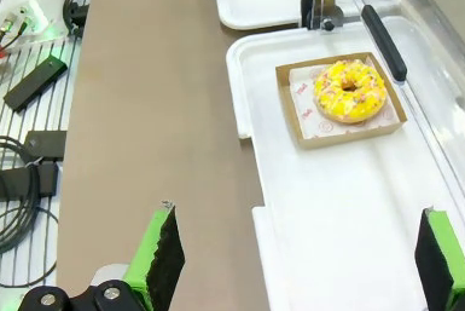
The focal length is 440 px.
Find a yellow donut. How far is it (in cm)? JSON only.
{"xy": [349, 90], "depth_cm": 57.1}
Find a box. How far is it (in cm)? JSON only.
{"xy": [356, 132], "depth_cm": 52.6}
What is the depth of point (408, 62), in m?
0.40
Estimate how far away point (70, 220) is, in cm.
48.3
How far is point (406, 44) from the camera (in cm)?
39.1
